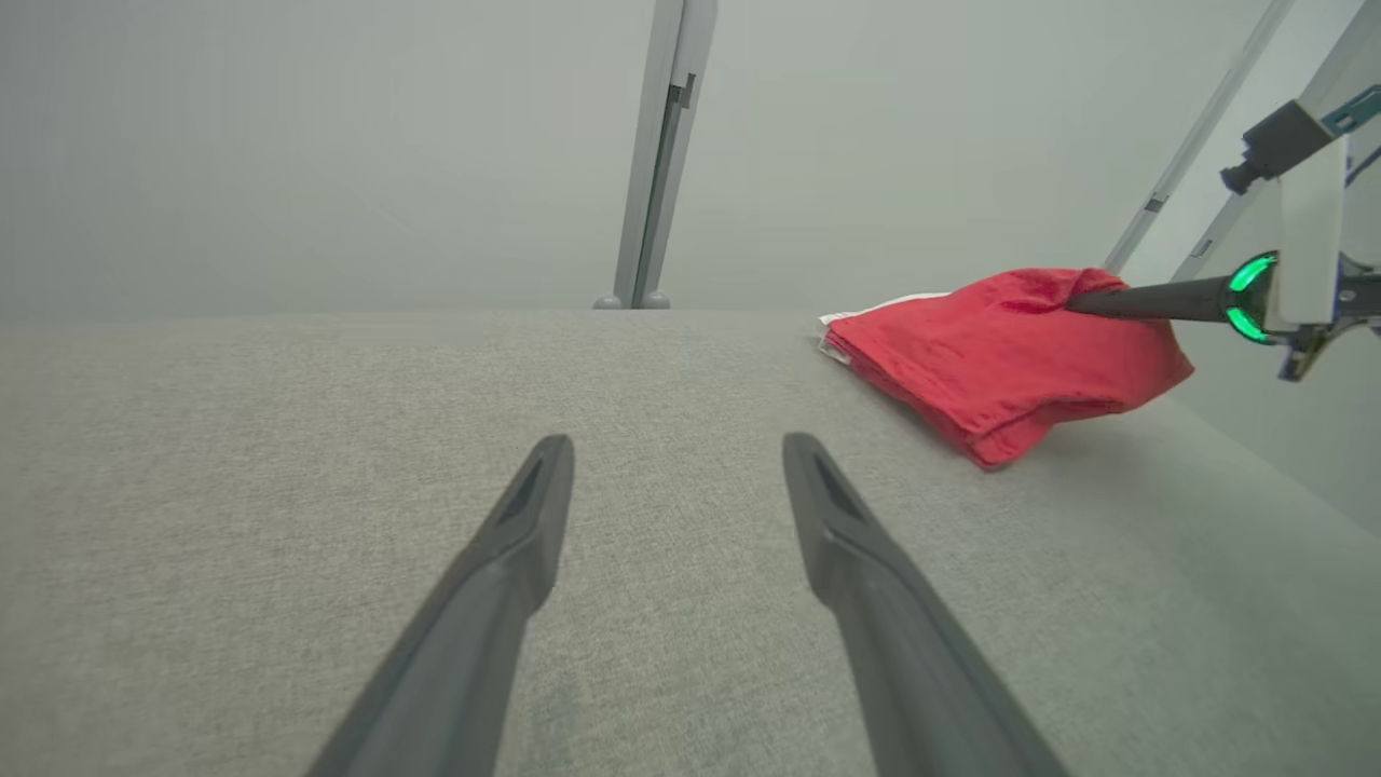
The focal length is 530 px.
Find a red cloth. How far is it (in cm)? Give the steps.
Pixel: (1005, 365)
Edge pixels: (898, 398), (1167, 322)
Apparent size = √((1167 - 898)² + (398 - 322)²) = 280 px
Actual size ≈ 16.0 cm
Depth = focal length · actual size / apparent size = 530 · 16.0 / 280 = 30.3 cm
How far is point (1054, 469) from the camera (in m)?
0.318
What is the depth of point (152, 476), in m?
0.183
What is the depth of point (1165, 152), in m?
0.948
